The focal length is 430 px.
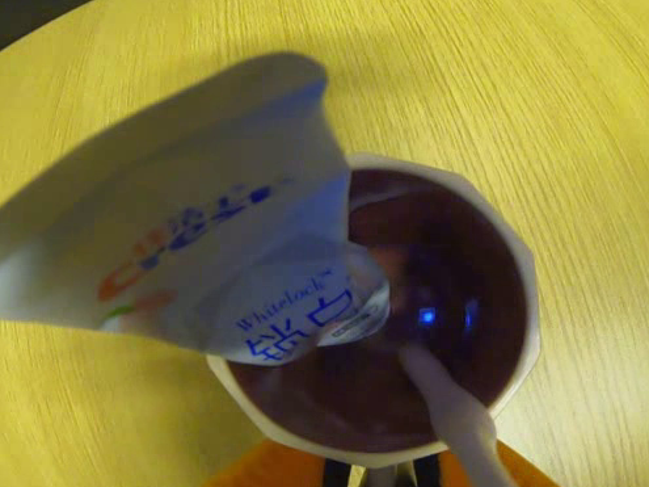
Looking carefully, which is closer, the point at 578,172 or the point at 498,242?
the point at 498,242

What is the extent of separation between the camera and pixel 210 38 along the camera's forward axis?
0.25 m

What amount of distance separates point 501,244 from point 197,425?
16.5 centimetres

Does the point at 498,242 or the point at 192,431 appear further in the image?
the point at 192,431

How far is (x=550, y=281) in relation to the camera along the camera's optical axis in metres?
0.18

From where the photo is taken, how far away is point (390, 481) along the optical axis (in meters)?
0.09

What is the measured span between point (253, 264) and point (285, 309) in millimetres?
15

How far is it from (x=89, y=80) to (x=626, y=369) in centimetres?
38.0

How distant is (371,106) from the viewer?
0.22 metres

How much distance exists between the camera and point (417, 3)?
23.3cm

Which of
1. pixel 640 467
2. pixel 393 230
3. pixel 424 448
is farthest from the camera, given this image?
pixel 640 467

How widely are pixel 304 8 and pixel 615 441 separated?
0.33m

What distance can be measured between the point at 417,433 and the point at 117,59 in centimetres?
30.6

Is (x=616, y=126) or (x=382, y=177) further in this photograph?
(x=616, y=126)

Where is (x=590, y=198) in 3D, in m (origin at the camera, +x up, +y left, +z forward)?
(0.025, -0.131, 0.186)

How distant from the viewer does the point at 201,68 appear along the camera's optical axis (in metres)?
0.24

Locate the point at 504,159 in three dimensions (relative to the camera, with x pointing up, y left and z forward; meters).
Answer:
(0.047, -0.088, 0.198)

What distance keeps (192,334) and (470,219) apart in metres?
0.07

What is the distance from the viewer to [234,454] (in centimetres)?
17.7

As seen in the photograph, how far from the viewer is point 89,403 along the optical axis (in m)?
0.19

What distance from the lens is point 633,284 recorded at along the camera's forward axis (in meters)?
0.17

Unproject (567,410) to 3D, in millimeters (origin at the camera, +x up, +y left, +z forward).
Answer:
(-89, -107, 163)

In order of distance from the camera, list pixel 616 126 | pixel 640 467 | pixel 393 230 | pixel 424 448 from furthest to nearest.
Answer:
pixel 616 126, pixel 640 467, pixel 393 230, pixel 424 448
